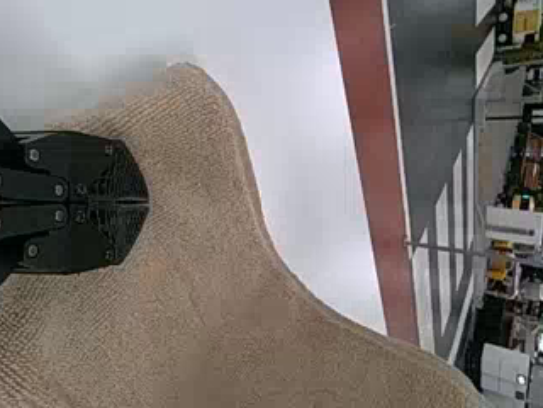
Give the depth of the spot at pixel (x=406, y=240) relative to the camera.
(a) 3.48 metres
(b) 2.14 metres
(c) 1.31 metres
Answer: (a)
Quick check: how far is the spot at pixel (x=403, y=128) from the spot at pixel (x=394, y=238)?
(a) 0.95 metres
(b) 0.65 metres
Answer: (a)
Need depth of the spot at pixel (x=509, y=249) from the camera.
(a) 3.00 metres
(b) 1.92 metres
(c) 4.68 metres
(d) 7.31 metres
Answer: (d)
